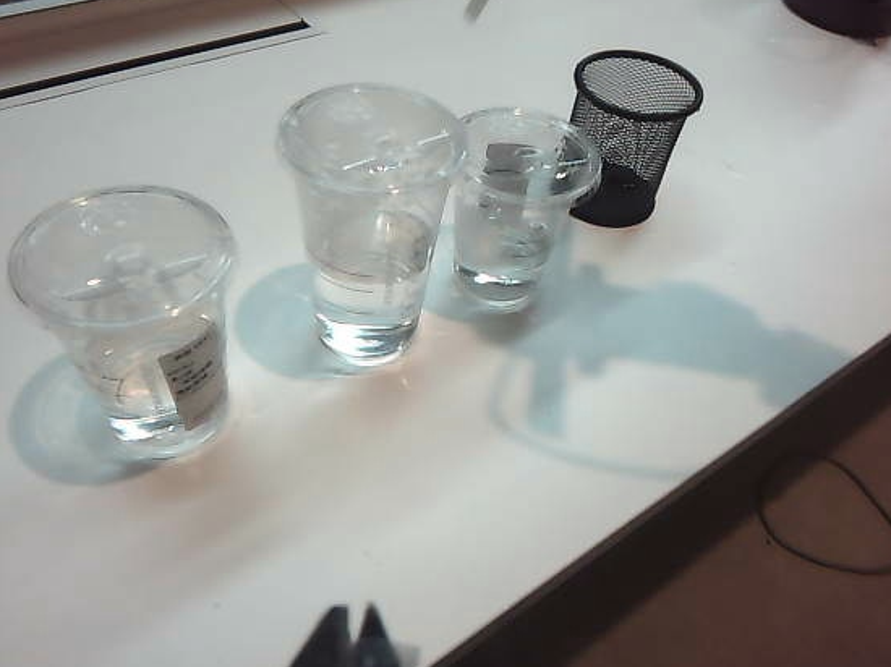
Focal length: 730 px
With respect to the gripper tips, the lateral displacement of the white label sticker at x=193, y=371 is 0.105 m to the left.
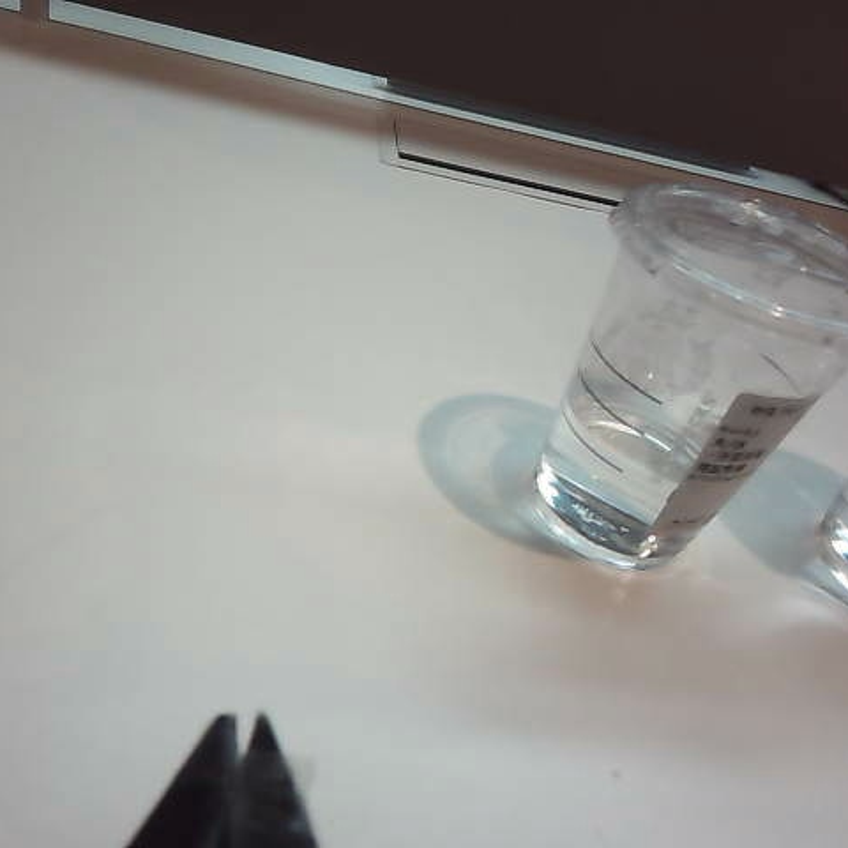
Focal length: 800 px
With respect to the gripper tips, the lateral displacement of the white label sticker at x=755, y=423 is 0.146 m to the right.
